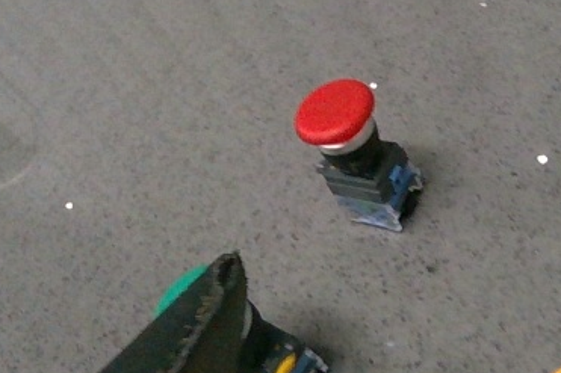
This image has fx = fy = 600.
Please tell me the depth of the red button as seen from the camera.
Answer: I'd estimate 26.3 centimetres.
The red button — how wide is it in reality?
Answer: Close to 3.7 centimetres.
